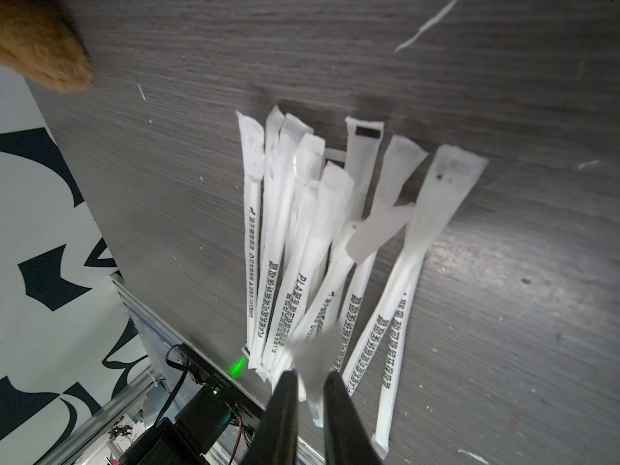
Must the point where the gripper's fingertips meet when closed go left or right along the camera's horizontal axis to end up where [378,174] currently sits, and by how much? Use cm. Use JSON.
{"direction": "right", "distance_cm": 2.6}

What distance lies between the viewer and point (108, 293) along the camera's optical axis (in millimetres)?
521

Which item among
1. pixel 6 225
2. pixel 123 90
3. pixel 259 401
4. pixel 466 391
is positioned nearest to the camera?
pixel 466 391

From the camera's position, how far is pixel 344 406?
0.070 m

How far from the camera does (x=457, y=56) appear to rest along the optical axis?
0.080 meters

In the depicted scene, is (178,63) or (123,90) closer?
(178,63)

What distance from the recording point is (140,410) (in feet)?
2.166

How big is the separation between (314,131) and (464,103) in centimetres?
6.0

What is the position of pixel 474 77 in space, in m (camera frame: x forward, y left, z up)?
(0.080, -0.051, 0.045)

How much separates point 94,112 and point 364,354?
0.964 ft

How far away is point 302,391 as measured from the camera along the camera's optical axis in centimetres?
24.7

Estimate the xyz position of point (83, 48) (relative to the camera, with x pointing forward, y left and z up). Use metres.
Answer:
(0.200, 0.170, 0.129)

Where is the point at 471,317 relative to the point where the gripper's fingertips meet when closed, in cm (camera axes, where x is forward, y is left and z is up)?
(2.2, -7.1, 1.5)

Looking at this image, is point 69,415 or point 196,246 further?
point 69,415

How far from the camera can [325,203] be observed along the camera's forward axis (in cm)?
12.2

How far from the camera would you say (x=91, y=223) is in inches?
17.98

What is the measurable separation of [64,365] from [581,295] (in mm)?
716

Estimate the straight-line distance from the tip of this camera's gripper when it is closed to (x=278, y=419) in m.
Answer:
0.028

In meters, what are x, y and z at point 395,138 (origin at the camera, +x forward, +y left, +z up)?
(0.100, -0.033, 0.034)

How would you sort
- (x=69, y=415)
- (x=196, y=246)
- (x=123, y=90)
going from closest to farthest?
(x=123, y=90)
(x=196, y=246)
(x=69, y=415)

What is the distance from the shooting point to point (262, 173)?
0.147 metres

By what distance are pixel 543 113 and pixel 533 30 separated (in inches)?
0.83

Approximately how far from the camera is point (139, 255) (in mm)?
352

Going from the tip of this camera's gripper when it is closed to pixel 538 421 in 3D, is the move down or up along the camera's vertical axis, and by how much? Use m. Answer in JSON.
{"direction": "down", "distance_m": 0.032}

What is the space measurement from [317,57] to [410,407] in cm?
19.6

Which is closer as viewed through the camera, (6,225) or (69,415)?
(6,225)

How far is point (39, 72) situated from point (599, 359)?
1.155 feet
